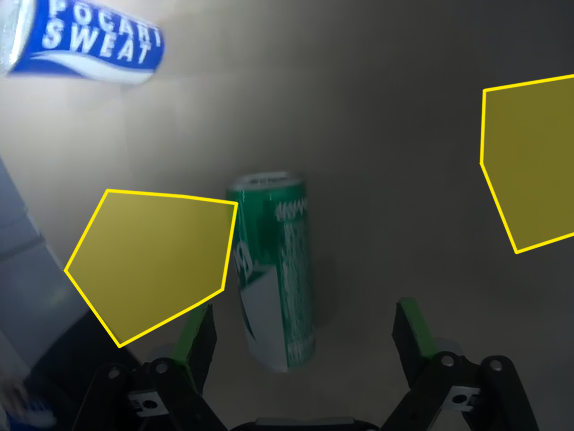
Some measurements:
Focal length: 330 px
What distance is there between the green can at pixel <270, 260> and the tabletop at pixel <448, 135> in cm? approx 14.2 cm
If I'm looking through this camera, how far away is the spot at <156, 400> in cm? Roughly 8.5 cm from the viewpoint.
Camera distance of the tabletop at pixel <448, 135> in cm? Estimated at 19.2 cm.
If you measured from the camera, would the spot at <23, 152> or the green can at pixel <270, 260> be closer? The green can at pixel <270, 260>, by the look of it.
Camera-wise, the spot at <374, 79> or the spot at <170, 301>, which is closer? The spot at <374, 79>, by the look of it.
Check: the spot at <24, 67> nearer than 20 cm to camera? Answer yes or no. Yes
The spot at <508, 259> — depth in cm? Roughly 20.3 cm from the viewpoint.
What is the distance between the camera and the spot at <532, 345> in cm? About 21.4 cm.
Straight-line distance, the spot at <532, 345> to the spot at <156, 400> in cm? Somewhere around 29.3 cm.
